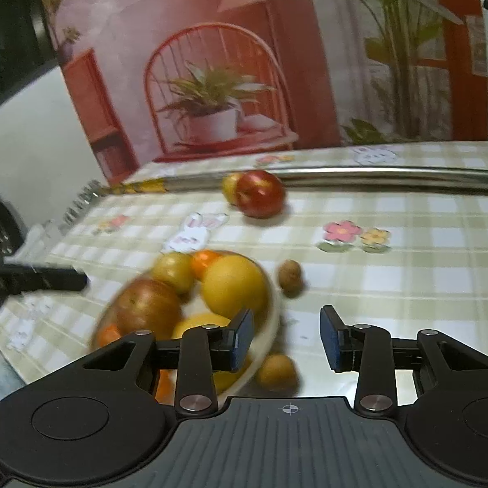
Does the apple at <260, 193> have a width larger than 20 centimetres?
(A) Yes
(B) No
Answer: (B) No
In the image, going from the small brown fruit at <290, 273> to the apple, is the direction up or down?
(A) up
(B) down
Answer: (A) up
